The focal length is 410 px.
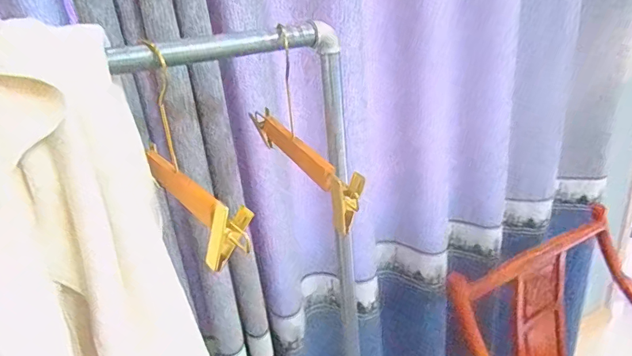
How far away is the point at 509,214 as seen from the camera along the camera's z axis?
3.905ft

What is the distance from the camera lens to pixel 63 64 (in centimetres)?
33.6

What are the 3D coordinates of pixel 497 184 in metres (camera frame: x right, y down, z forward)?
(0.461, 0.015, 1.049)

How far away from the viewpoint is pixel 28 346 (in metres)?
0.35

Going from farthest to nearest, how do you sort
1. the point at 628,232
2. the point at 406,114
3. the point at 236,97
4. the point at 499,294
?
1. the point at 628,232
2. the point at 499,294
3. the point at 406,114
4. the point at 236,97

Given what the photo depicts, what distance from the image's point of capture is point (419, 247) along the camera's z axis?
98.2cm

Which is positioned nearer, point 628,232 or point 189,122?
point 189,122

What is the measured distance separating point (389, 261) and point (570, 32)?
765mm

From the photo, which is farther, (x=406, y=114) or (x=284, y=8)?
(x=406, y=114)

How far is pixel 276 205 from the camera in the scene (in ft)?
2.43

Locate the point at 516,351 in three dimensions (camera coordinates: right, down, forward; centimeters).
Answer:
(50.5, 43.8, 104.4)

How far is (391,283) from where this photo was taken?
1062mm

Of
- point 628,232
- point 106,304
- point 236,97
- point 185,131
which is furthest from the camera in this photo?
point 628,232

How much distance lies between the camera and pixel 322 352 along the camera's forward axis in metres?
0.96

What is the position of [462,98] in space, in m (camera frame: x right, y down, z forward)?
(0.350, -0.189, 0.988)

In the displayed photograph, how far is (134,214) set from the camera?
382mm

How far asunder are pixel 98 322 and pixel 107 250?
2.60 inches

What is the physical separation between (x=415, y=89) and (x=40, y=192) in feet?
2.39

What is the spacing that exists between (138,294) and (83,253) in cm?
6.4

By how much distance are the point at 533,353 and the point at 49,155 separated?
1.16 meters

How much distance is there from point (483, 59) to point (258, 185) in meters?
0.61

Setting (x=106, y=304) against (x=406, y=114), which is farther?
(x=406, y=114)

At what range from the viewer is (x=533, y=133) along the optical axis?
1.14m
